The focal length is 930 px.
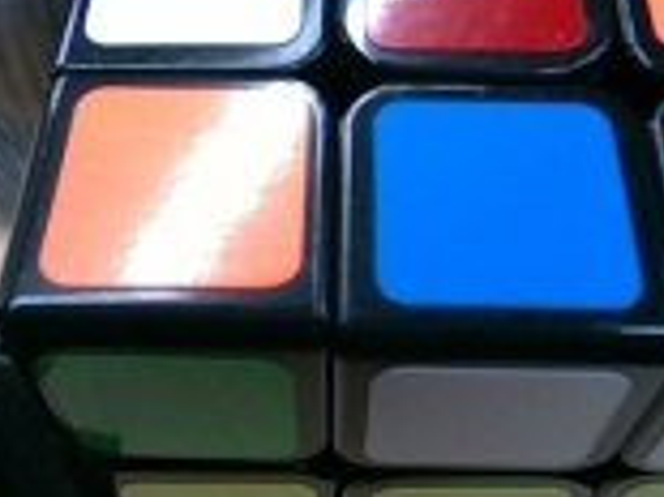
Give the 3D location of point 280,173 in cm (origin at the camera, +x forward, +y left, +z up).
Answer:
(6.5, 0.4, 0.5)

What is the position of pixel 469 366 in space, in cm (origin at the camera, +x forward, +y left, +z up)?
(6.1, -0.9, -0.8)

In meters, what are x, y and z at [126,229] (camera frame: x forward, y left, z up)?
(0.063, 0.014, 0.001)

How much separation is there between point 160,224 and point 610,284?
30mm

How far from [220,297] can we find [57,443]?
0.077 feet

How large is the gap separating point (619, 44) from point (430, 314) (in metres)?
0.028

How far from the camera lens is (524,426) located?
6.8 cm

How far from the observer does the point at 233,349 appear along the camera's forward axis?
0.061 m

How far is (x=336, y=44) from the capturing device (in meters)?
0.072

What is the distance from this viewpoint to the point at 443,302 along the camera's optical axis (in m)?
0.061

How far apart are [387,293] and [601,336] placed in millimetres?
14

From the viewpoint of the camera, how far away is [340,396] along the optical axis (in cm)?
6.5

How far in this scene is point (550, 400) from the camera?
0.065 meters

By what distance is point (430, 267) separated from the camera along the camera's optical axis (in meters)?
0.062

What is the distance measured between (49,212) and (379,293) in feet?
0.076

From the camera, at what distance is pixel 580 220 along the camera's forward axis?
2.52 inches

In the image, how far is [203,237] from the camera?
63mm
